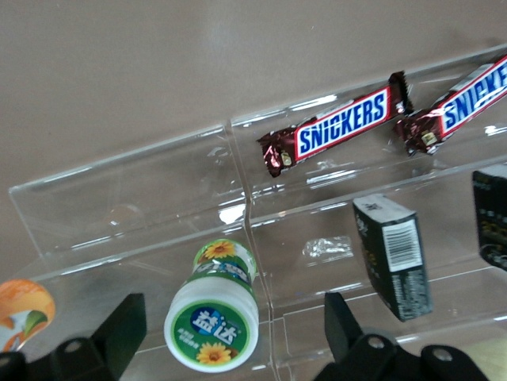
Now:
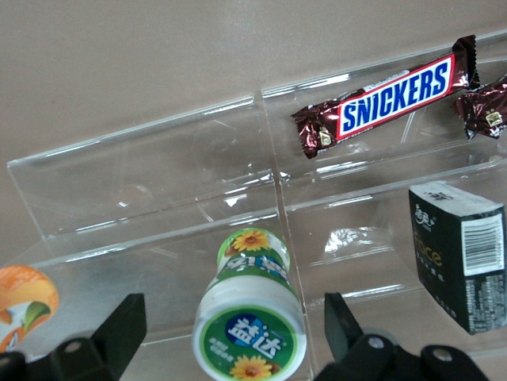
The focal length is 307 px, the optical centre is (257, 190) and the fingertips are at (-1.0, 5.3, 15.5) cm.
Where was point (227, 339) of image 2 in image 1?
[193, 329]
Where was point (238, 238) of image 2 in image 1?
[209, 248]
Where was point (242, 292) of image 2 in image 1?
[203, 289]
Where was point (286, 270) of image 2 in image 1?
[248, 273]
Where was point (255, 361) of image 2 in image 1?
[216, 347]
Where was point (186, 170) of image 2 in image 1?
[169, 190]
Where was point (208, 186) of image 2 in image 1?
[189, 203]
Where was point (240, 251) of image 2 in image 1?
[209, 258]
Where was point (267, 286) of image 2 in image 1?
[224, 285]
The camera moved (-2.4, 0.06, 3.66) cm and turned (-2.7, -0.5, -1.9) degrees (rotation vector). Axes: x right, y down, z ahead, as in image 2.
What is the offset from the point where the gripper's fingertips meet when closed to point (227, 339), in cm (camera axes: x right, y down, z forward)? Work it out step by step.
In image 1: (193, 329)
Lens distortion: small
Corrected for the turn = (193, 329) rotated by (2.7, 0.5, 1.9) degrees = (193, 310)
Shift in x = 193 - 227 = -34 px
Pixels from centre = 193 - 257 = -64 px
Depth = (focal length * move right - pixels from centre * move ahead) / shift = (307 * (-2.4) - (-64) * 3.66) / (-34) = (-736.8 - (-234.24)) / (-34) = -502.56 / (-34) = 14.8 cm
Right of the camera = (x - centre x) * depth / focal length = (227 - 257) * 14.8 / 307 = -1.4 cm
Down from the camera = (y - centre y) * depth / focal length = (339 - 190) * 14.8 / 307 = 7.2 cm
Offset = (right, down, depth) - fingertips = (-1.4, 7.2, 14.8) - (-1.0, 5.3, 15.5) = (-0.4, 1.9, -0.7) cm
Between the fingers? maybe
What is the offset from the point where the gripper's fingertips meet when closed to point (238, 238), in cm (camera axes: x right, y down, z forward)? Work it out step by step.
In image 1: (209, 248)
Lens distortion: small
Corrected for the turn = (209, 248) rotated by (2.7, 0.5, 1.9) degrees = (210, 232)
Shift in x = 210 - 238 = -28 px
Pixels from centre = 210 - 257 = -47 px
Depth = (focal length * move right - pixels from centre * move ahead) / shift = (307 * (-2.4) - (-47) * 3.66) / (-28) = (-736.8 - (-172.02)) / (-28) = -564.78 / (-28) = 20.2 cm
Right of the camera = (x - centre x) * depth / focal length = (238 - 257) * 20.2 / 307 = -1.3 cm
Down from the camera = (y - centre y) * depth / focal length = (238 - 190) * 20.2 / 307 = 3.2 cm
Offset = (right, down, depth) - fingertips = (-1.3, 3.2, 20.2) - (-1.0, 5.3, 15.5) = (-0.3, -2.1, 4.7) cm
Between the fingers? no
